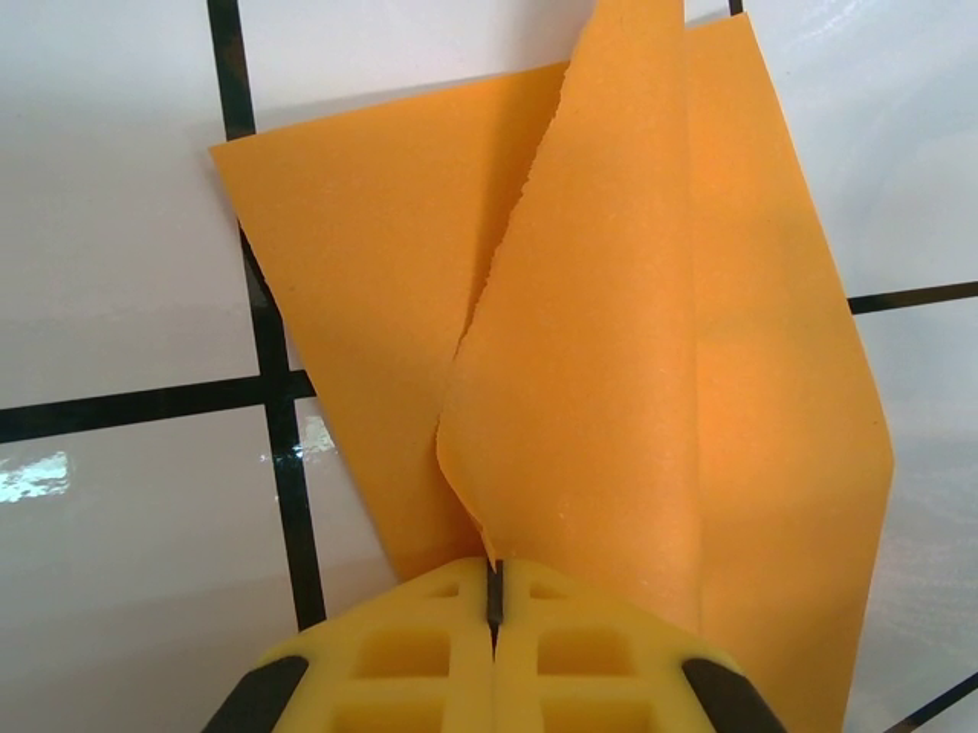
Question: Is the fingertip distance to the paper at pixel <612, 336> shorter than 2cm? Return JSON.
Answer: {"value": false}

